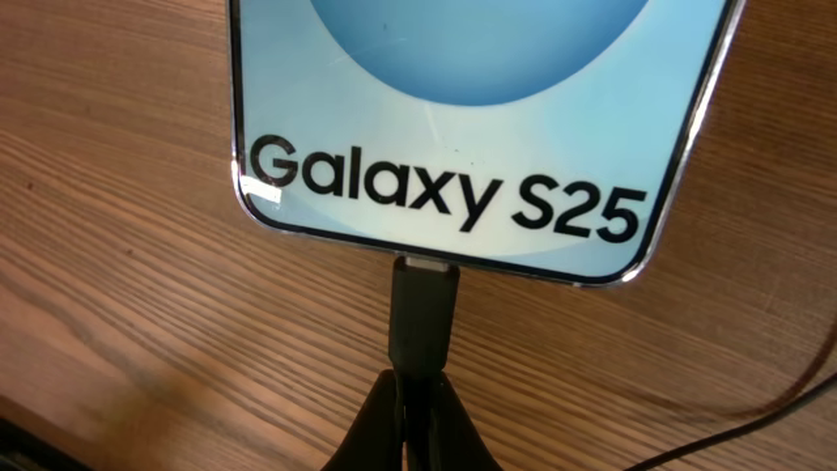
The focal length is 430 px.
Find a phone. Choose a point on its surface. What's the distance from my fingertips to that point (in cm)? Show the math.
Where the fingertips would meet: pixel (413, 390), depth ≈ 9.5 cm
Phone: pixel (466, 130), depth ≈ 6.6 cm
Ahead = object depth - fingertip depth = 6.6 - 9.5 = -2.9 cm
Right of the fingertips ≈ 0.8 cm
Down from the fingertips ≈ -5.1 cm
Distance = √(ahead² + right² + down²) = √((-2.9)² + 0.8² + (-5.1)²) = 5.9 cm
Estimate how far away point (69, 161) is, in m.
0.31
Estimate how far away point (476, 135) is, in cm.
6.6
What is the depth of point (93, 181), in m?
0.31
